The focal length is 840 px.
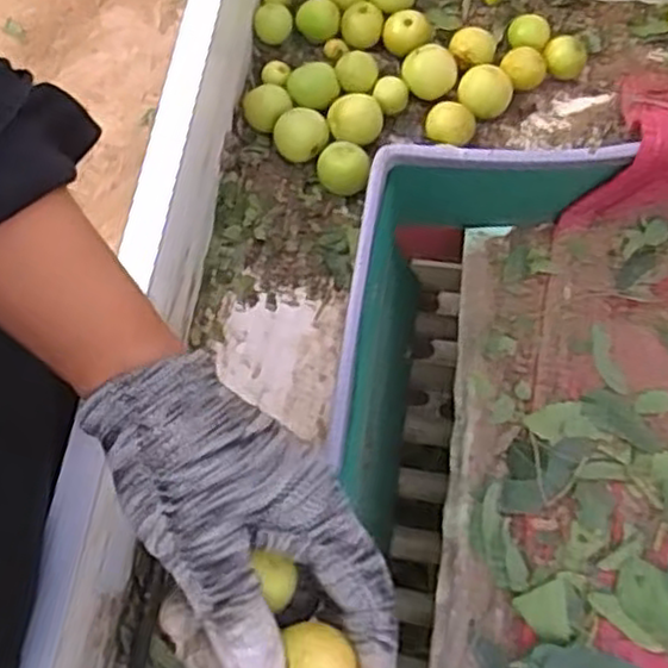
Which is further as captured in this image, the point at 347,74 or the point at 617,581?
the point at 347,74

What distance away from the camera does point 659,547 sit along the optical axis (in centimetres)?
47.4

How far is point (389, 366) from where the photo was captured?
589mm

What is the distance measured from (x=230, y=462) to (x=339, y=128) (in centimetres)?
31.7

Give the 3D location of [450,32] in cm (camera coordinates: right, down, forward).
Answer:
(8.3, -21.4, 57.5)

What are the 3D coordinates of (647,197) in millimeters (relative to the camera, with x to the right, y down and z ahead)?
(179, -80, 483)

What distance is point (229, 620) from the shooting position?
0.930 ft

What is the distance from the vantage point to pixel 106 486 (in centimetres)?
40.7

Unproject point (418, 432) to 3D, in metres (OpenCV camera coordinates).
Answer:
(0.058, 0.066, 0.604)

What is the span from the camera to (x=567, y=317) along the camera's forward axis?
515mm

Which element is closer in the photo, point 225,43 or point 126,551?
point 126,551

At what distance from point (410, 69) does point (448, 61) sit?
0.03 metres

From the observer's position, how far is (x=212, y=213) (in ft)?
1.78

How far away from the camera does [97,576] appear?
0.43 m

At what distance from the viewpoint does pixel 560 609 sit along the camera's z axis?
18.46 inches

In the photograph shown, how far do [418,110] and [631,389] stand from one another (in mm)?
226

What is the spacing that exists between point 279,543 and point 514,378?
24.8 cm

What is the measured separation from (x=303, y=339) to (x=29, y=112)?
0.870 ft

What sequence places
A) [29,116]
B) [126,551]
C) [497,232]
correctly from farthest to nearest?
[497,232], [126,551], [29,116]

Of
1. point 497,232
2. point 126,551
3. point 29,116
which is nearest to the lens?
point 29,116

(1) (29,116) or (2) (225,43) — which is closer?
(1) (29,116)

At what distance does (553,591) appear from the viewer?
0.47 meters

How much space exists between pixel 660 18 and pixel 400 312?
0.27m
